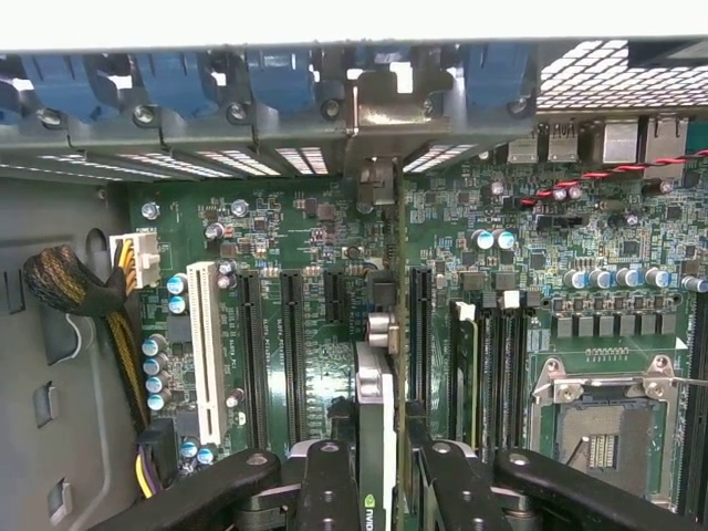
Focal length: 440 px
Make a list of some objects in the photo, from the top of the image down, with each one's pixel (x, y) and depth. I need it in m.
- blue plastic latch: [493, 72], 0.083 m
- blue plastic latch: [282, 80], 0.083 m
- blue plastic latch: [183, 83], 0.082 m
- blue plastic latch: [76, 86], 0.082 m
- white power connector: [145, 245], 0.193 m
- black yellow cable bundle: [55, 276], 0.141 m
- black PCIe slot: [333, 281], 0.208 m
- black PCIe slot: [248, 282], 0.209 m
- blue silver capacitor: [177, 284], 0.203 m
- white PCI slot: [202, 289], 0.198 m
- black PCIe slot: [291, 289], 0.211 m
- black PCIe slot: [420, 289], 0.208 m
- blue silver capacitor: [177, 304], 0.205 m
- green motherboard: [533, 322], 0.216 m
- blue silver capacitor: [154, 344], 0.210 m
- blue silver capacitor: [156, 402], 0.212 m
- blue silver capacitor: [188, 449], 0.216 m
- blue silver capacitor: [206, 455], 0.216 m

